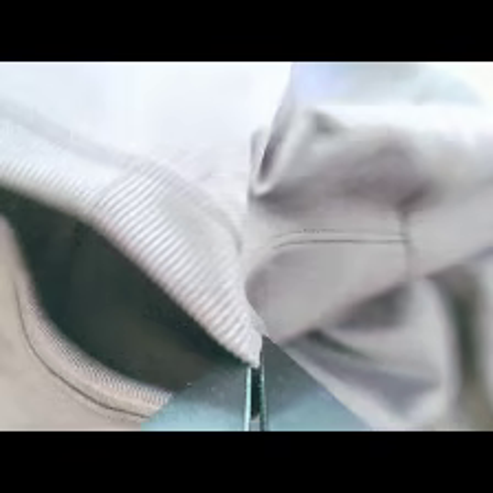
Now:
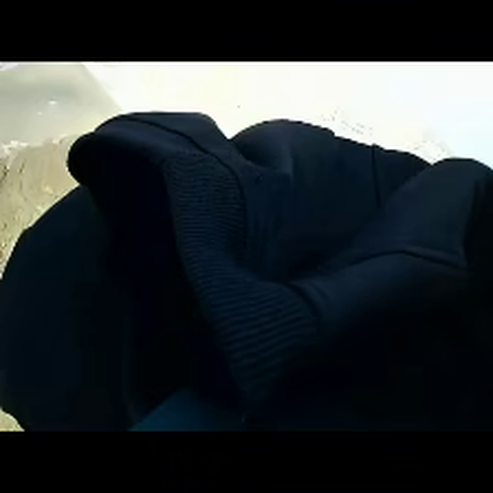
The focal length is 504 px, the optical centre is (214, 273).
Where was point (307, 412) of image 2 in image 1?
on the gripper
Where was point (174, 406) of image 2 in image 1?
on the gripper
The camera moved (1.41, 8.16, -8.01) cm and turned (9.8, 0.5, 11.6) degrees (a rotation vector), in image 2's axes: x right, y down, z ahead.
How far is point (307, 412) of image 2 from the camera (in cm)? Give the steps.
In image 1: it moves with the camera, so can't triangulate
Depth ≈ 11.1 cm
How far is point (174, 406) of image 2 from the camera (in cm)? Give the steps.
In image 1: it moves with the camera, so can't triangulate
Depth ≈ 11.3 cm
